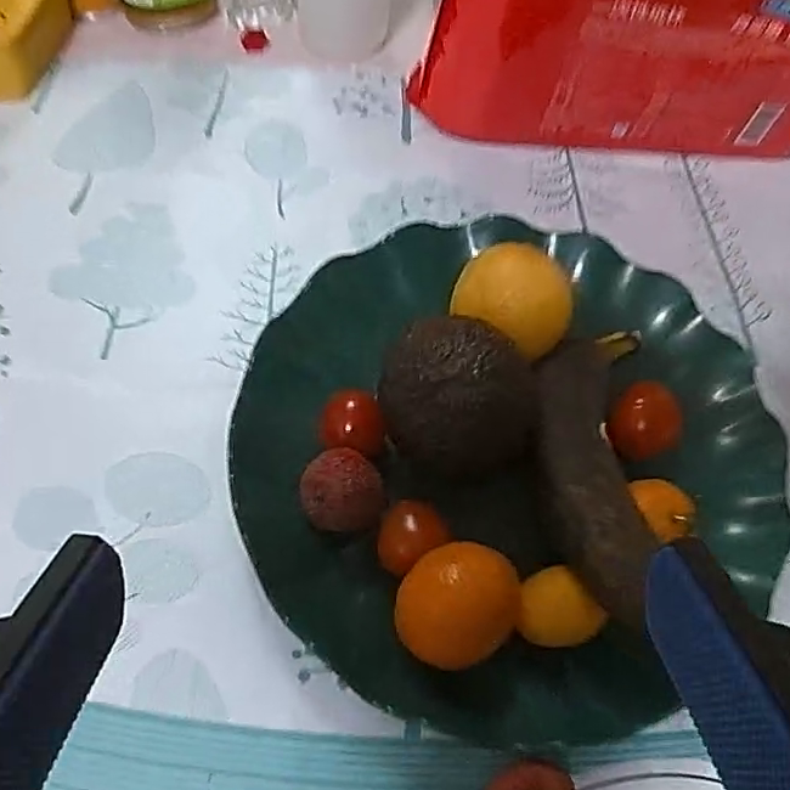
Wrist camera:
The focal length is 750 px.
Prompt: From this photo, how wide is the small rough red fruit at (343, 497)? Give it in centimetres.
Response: 3 cm

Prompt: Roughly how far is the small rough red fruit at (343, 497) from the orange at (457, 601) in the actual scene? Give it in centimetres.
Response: 6 cm

